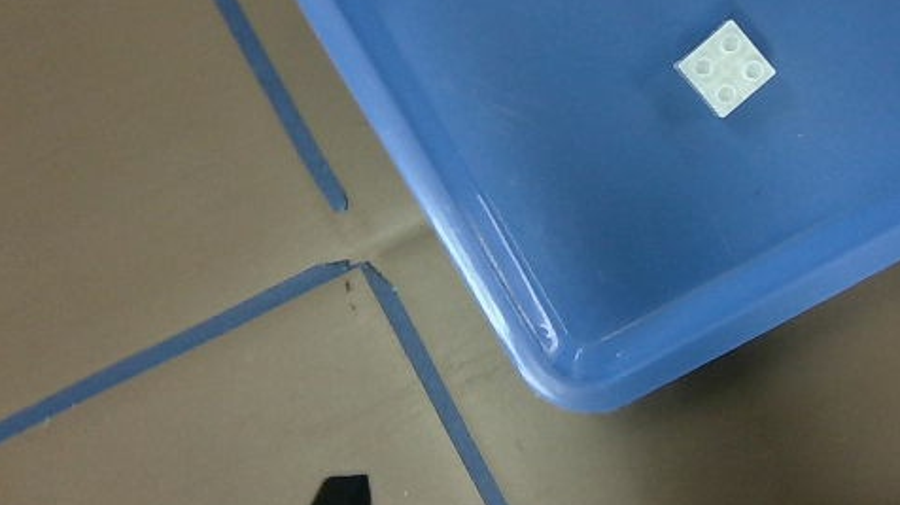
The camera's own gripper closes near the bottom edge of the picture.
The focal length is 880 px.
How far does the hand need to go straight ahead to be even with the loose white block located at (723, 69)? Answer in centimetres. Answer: 24.5 centimetres.
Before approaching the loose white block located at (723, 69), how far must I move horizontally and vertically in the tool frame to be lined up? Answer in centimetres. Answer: Right 5.2 centimetres, up 7.5 centimetres.
